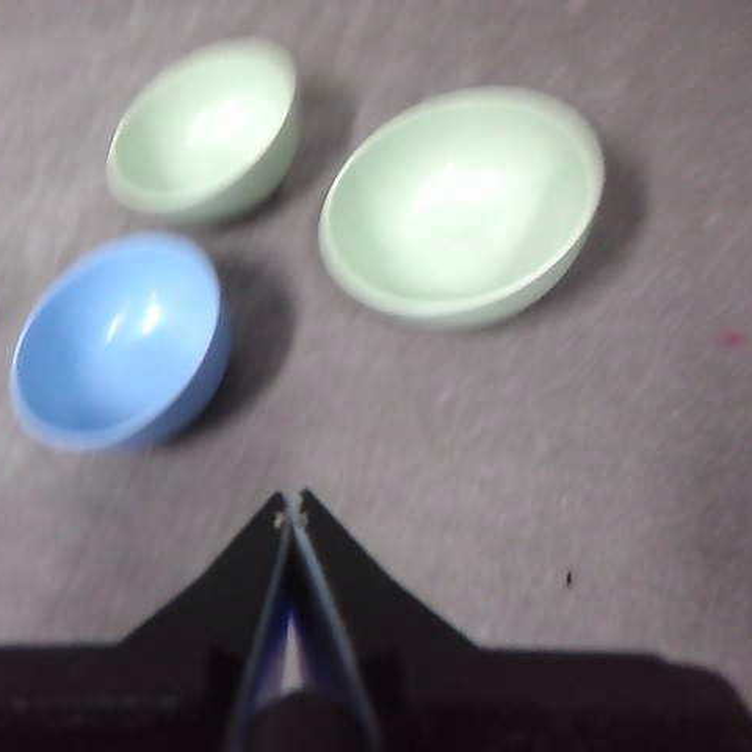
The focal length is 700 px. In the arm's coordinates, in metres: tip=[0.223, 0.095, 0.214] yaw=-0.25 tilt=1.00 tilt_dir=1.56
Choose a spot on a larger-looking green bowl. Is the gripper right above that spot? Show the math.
Larger-looking green bowl: at (462, 204)
Where the gripper would land: (462, 697)
Offset right in the image ≈ 0.037 m
Offset up in the image ≈ 0.254 m
Image right, in the arm's axes = (cos(yaw), sin(yaw)) = (cos(-0.25), sin(-0.25)) = (0.969, -0.247)
Image up, in the arm's axes = (-sin(yaw), cos(yaw)) = (0.247, 0.969)
Move = offset right × image right + offset up × image up = 0.037 × (0.969, -0.247) + 0.254 × (0.247, 0.969) = (0.099, 0.237) m
New position = tip + move = (0.223, 0.095) + (0.099, 0.237) = (0.322, 0.332) m
Distance to move = √(0.099² + 0.237²) = 0.257 m
Lined up (within 0.02 m)? 0.257 ≥ 0.02, so no
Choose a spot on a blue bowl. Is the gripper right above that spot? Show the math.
Blue bowl: at (116, 340)
Where the gripper would land: (462, 697)
Offset right in the image ≈ -0.193 m
Offset up in the image ≈ 0.221 m
Image right, in the arm's axes = (cos(yaw), sin(yaw)) = (cos(-0.25), sin(-0.25)) = (0.969, -0.247)
Image up, in the arm's axes = (-sin(yaw), cos(yaw)) = (0.247, 0.969)
Move = offset right × image right + offset up × image up = -0.193 × (0.969, -0.247) + 0.221 × (0.247, 0.969) = (-0.132, 0.262) m
New position = tip + move = (0.223, 0.095) + (-0.132, 0.262) = (0.091, 0.357) m
Distance to move = √((-0.132)² + 0.262²) = 0.293 m
Lined up (within 0.02 m)? 0.293 ≥ 0.02, so no
